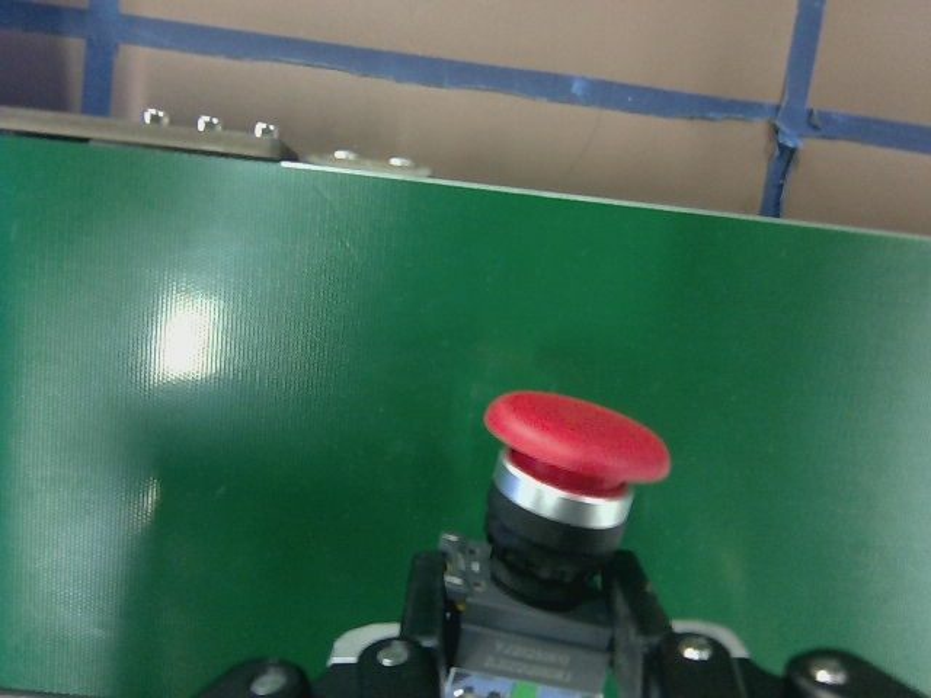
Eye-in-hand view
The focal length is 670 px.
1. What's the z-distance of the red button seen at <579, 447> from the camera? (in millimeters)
About 136 mm from the camera.
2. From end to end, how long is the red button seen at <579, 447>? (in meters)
Probably 0.040 m.
